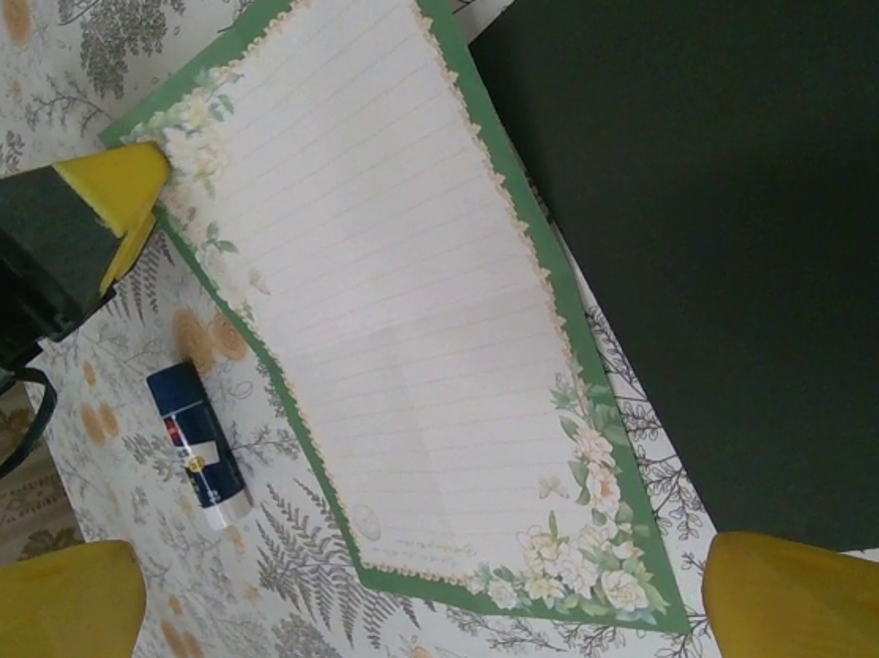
Input: Would cropping away the right half of this picture keep the envelope in view?
Output: no
Input: With depth measured from the camera, does `depth(the letter) < depth(the envelope)` hold?
Output: no
Input: If a crop box centered on the letter were slid until it was centered on the envelope, would it slide left or right?
Output: right
